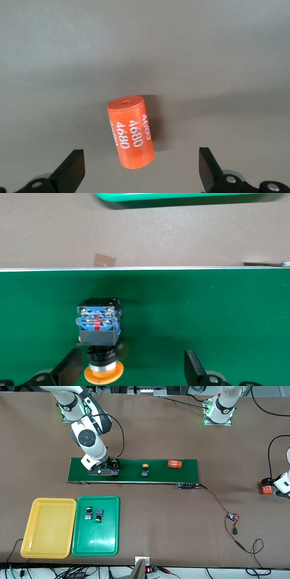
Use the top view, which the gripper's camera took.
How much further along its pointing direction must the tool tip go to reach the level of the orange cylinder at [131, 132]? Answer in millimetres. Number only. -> 59
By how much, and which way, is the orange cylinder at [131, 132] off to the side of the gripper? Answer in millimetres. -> left 17
